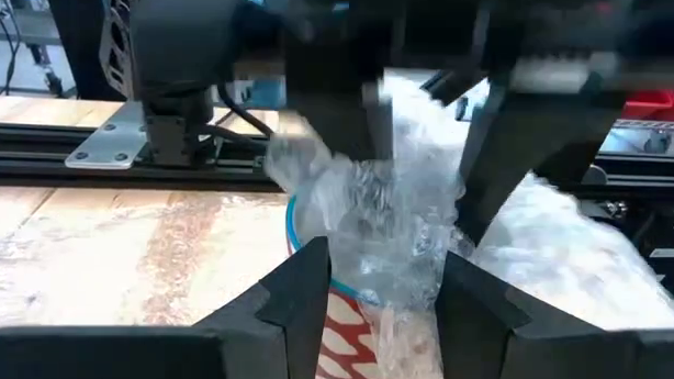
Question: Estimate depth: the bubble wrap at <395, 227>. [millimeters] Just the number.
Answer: 107

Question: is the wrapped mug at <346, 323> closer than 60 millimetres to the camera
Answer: no

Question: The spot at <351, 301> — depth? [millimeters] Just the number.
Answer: 103

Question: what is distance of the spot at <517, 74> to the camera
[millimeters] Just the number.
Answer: 99

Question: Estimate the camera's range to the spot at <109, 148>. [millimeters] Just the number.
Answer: 318

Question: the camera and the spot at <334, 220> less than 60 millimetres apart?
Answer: no

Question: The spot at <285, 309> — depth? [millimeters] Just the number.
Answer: 63

